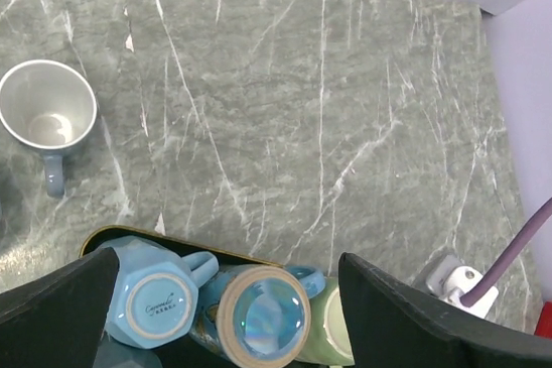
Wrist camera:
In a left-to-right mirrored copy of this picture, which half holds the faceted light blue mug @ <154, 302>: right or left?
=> right
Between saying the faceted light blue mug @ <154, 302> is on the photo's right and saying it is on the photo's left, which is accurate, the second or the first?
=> the second
